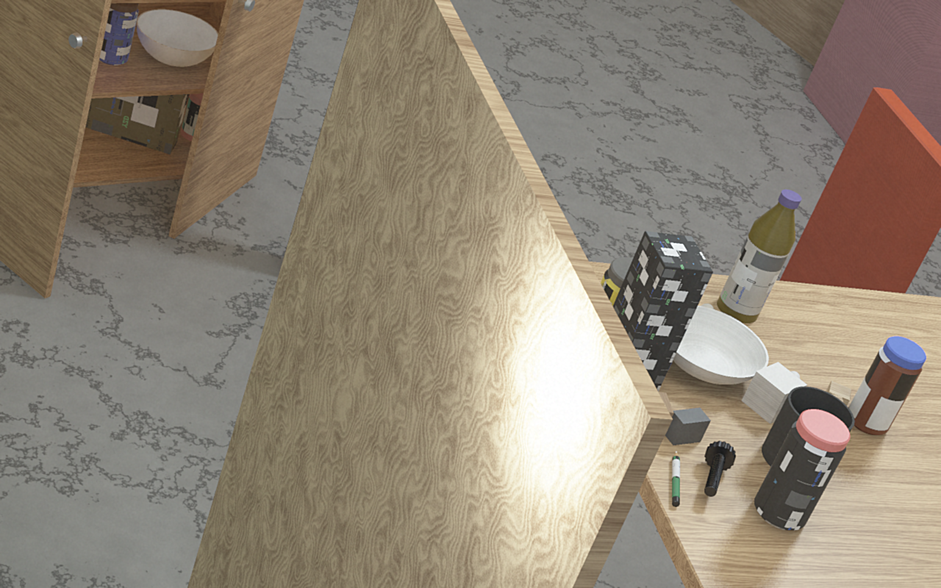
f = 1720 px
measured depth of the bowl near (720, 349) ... 2.4m
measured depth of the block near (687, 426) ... 2.2m
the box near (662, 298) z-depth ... 2.2m
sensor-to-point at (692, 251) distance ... 2.2m
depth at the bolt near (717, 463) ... 2.1m
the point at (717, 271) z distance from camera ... 4.2m
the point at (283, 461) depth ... 2.3m
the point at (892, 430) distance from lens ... 2.4m
